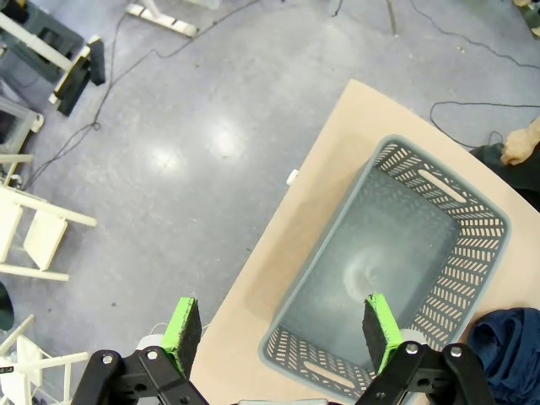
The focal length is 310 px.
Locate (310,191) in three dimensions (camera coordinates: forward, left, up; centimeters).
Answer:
(44.6, -5.7, 1.9)

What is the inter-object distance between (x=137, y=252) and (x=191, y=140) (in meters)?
0.575

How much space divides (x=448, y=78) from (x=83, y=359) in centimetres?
240.2

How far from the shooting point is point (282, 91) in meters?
1.321

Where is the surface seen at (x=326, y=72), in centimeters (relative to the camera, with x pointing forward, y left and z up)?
(131.5, -26.0, 61.5)

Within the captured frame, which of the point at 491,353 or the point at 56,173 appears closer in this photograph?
the point at 491,353

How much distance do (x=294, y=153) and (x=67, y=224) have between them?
3.731ft

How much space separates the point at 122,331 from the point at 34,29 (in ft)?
5.679

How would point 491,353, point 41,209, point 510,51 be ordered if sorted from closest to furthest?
1. point 491,353
2. point 41,209
3. point 510,51

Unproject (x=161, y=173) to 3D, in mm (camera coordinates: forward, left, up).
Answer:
(1334, 498, 144)

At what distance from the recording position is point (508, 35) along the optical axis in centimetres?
129.1

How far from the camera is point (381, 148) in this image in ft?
1.055

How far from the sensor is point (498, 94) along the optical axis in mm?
1275

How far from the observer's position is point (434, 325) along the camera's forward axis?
0.365m

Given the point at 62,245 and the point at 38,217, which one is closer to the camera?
the point at 38,217

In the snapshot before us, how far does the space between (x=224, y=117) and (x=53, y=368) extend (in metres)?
1.798

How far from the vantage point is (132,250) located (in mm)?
1326

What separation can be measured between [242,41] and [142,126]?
2.079 ft

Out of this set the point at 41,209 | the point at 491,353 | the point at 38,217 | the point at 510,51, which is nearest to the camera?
the point at 491,353

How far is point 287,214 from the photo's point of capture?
44.6 centimetres

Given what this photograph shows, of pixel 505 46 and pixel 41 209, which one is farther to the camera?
pixel 505 46

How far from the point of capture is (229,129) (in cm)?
132.6

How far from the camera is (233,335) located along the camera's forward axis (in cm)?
44.5
